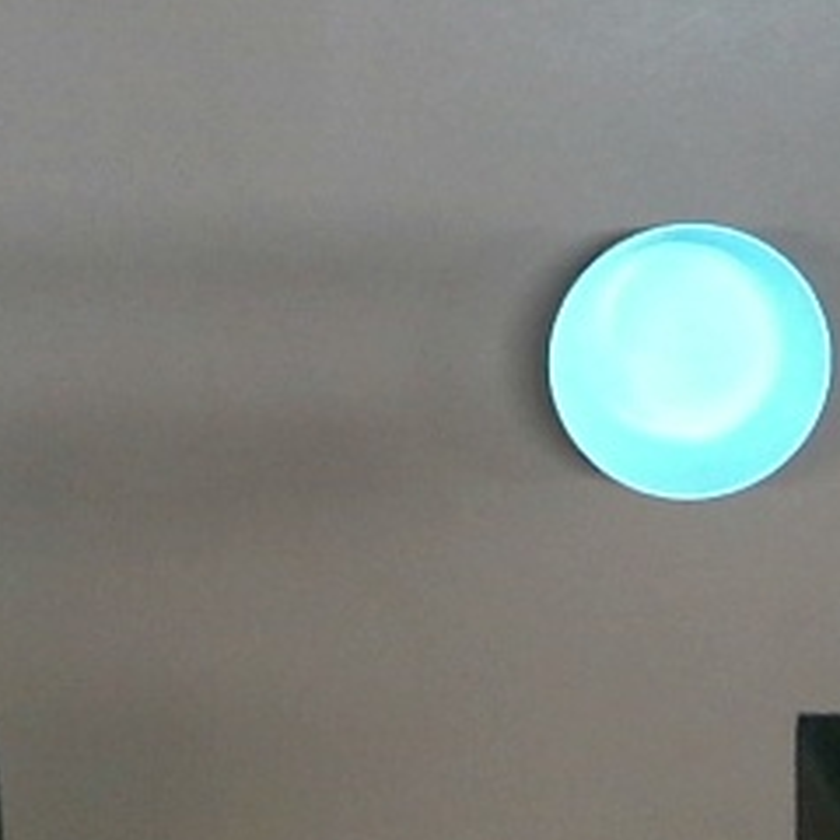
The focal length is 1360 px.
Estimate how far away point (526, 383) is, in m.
0.631
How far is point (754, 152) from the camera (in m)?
0.615
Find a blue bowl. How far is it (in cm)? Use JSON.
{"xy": [694, 330], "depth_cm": 61.2}
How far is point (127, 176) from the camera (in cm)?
62.7
